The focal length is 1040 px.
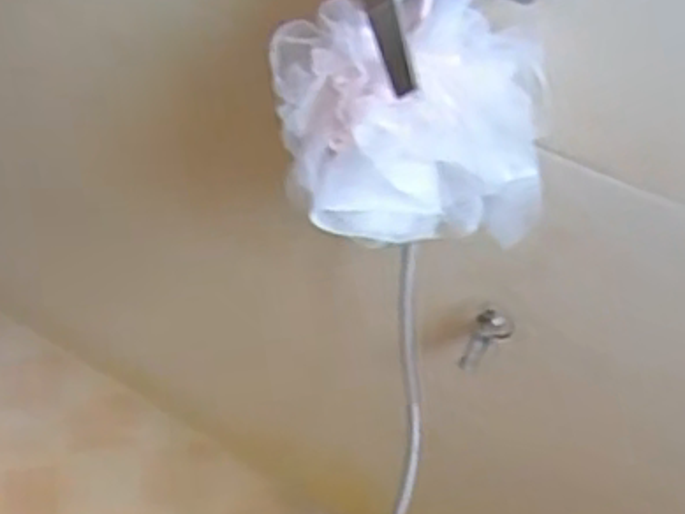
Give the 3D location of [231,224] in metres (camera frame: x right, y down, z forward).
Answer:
(-0.155, -0.046, 1.479)

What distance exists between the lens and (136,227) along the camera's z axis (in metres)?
1.542

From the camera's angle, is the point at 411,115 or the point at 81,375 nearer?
the point at 411,115

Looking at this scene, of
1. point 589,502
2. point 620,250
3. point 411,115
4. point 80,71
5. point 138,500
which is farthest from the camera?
point 138,500

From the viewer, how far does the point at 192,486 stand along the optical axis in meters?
1.552

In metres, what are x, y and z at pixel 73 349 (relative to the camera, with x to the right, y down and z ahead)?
(-0.430, 0.148, 1.698)

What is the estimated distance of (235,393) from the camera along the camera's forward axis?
5.353 feet

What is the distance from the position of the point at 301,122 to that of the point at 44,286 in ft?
3.348

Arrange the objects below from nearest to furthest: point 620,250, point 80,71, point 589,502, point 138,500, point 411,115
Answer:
point 411,115 → point 620,250 → point 589,502 → point 80,71 → point 138,500

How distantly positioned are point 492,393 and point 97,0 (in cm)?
64.3

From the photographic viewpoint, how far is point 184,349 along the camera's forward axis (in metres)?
1.631

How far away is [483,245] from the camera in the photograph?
95.0 centimetres

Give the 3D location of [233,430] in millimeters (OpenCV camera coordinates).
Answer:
(-166, 266, 1617)

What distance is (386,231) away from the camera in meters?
0.766

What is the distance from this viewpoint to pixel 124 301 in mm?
1641

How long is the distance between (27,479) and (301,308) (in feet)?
1.544

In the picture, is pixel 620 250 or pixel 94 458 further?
pixel 94 458

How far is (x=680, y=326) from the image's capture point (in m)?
0.951

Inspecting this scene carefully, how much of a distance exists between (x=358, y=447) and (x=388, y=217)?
0.885 meters

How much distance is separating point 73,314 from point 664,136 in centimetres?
111.0

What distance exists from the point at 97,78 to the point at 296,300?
425 mm

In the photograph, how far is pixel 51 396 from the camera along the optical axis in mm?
1659
